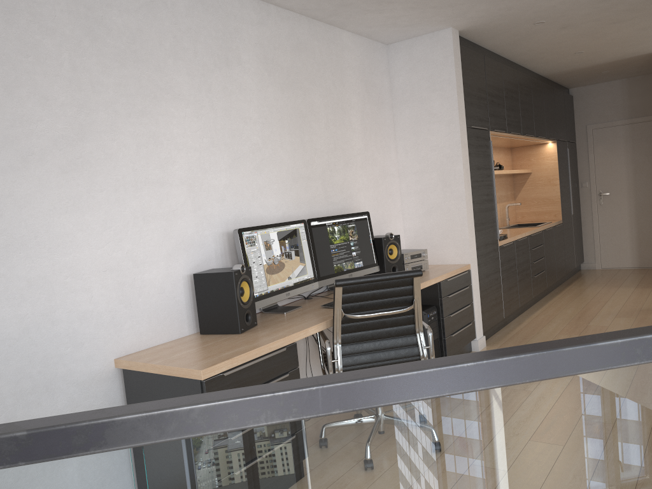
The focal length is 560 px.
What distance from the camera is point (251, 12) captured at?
352 cm

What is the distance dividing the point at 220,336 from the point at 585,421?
2.18 meters

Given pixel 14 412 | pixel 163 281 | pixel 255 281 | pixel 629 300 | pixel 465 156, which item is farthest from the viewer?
pixel 629 300

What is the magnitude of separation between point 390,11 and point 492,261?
2.40 m

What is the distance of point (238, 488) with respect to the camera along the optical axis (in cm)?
87

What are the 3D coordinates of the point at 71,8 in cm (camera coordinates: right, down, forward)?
(-114, -106, 254)

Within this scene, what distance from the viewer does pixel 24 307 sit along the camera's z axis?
232 cm

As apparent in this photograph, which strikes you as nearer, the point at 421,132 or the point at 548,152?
the point at 421,132

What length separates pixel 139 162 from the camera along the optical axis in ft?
9.18

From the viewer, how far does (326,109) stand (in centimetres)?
415

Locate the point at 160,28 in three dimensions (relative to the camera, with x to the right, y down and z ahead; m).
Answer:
(-0.86, -1.12, 2.94)

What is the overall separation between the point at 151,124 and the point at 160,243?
0.61 meters

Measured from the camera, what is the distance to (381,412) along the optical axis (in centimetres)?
90

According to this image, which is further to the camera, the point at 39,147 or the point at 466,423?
the point at 39,147

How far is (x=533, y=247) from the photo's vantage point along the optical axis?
20.7 feet

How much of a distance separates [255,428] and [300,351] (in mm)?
2946

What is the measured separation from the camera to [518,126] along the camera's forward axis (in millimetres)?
6027

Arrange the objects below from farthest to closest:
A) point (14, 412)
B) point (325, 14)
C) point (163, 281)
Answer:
point (325, 14) > point (163, 281) > point (14, 412)

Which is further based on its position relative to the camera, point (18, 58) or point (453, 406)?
point (18, 58)

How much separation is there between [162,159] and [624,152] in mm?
7276

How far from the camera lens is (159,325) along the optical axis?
2860mm

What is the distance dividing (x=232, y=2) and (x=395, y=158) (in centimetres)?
212

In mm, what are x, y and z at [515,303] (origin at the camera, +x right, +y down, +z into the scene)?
(1910, 594, 5694)
